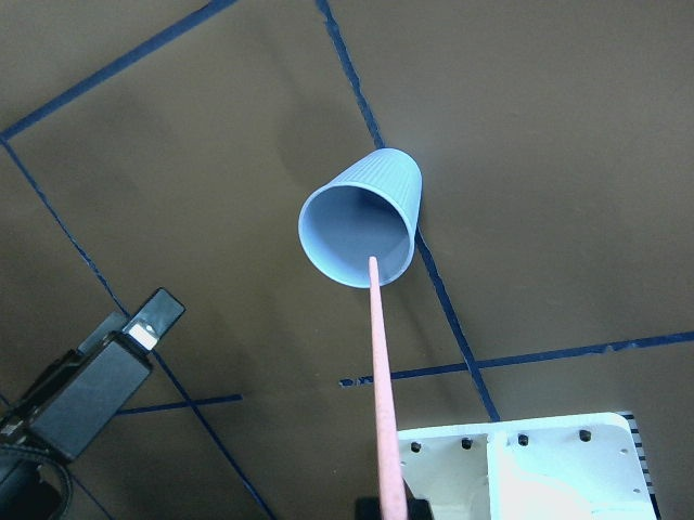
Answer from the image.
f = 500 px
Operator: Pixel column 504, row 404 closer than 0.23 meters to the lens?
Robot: no
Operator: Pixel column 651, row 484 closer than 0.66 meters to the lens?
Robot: yes
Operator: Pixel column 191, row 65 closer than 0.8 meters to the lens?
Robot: yes
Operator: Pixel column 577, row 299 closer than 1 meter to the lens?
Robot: yes
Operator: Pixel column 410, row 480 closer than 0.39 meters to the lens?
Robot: no
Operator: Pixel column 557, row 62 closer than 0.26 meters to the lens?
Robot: no
